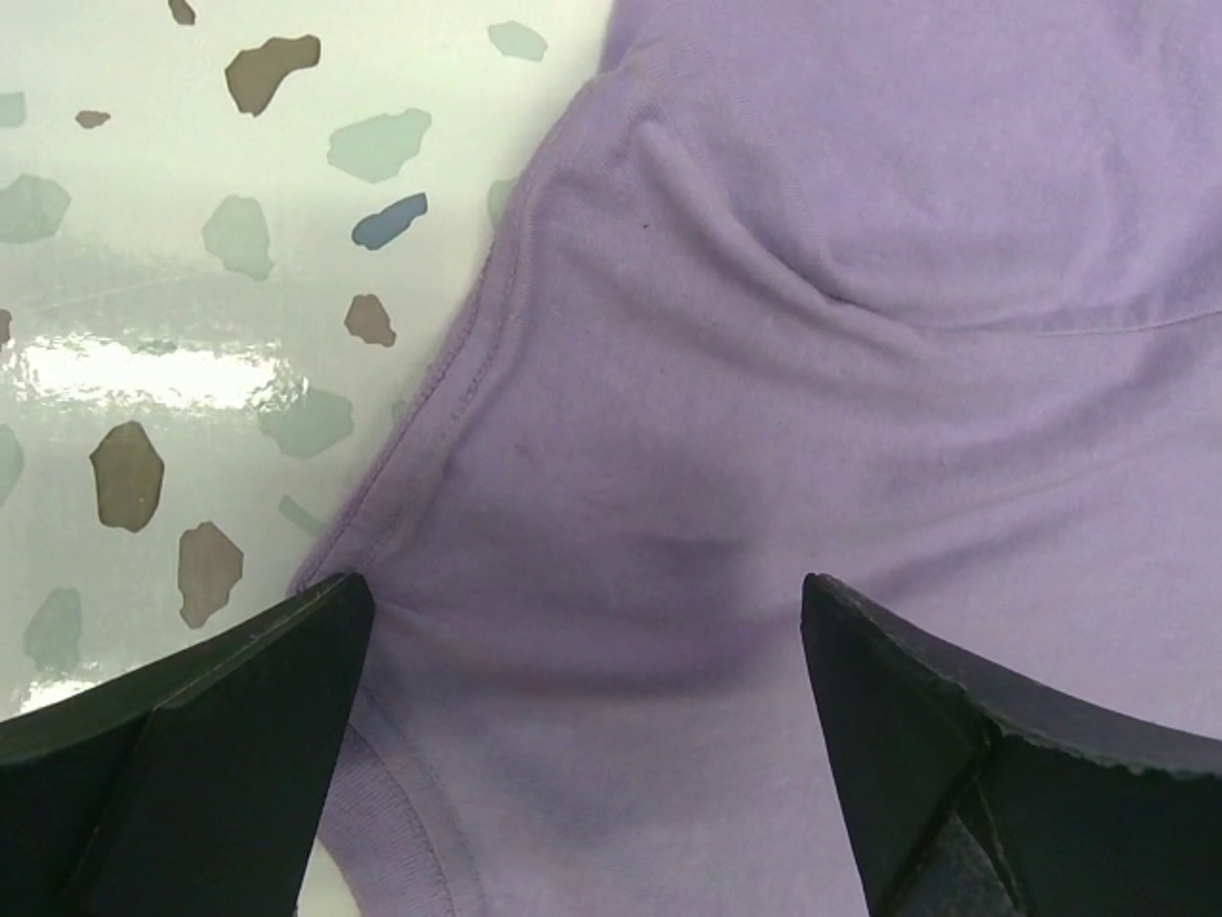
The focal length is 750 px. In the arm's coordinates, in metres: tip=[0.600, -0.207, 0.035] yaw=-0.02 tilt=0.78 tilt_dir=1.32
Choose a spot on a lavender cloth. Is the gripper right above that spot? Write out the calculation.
Lavender cloth: at (846, 297)
Where the gripper would land: (568, 569)
Gap right in the picture ≈ 0.065 m
Gap up in the picture ≈ 0.061 m
Picture right, in the arm's axes = (cos(yaw), sin(yaw)) = (cos(-0.02), sin(-0.02)) = (1.000, -0.020)
Picture up, in the arm's axes = (-sin(yaw), cos(yaw)) = (0.020, 1.000)
Move = gap right × picture right + gap up × picture up = 0.065 × (1.000, -0.020) + 0.061 × (0.020, 1.000) = (0.066, 0.060) m
New position = tip + move = (0.600, -0.207) + (0.066, 0.060) = (0.666, -0.147) m
Distance to move = √(0.066² + 0.060²) = 0.089 m
Lined up (within 0.02 m)? 0.089 ≥ 0.02, so no
